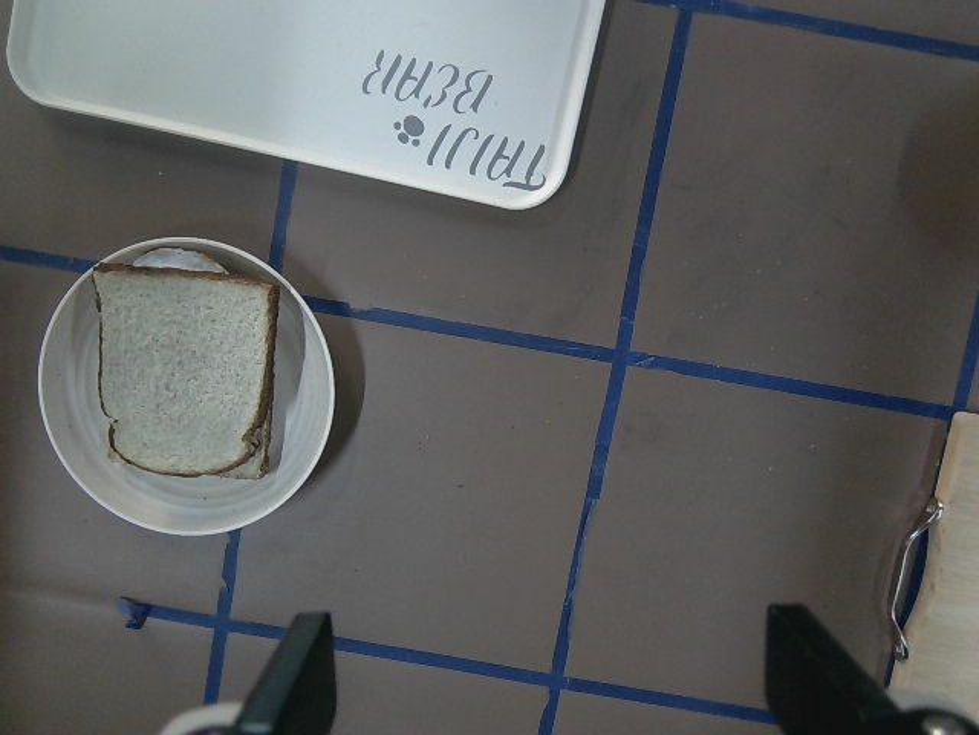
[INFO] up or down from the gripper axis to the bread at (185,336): up
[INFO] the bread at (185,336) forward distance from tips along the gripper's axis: 0.30 m
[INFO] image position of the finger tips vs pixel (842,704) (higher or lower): higher
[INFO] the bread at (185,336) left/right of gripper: left
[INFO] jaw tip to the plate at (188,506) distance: 0.41 m
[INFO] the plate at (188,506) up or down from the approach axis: down
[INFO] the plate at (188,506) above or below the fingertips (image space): above
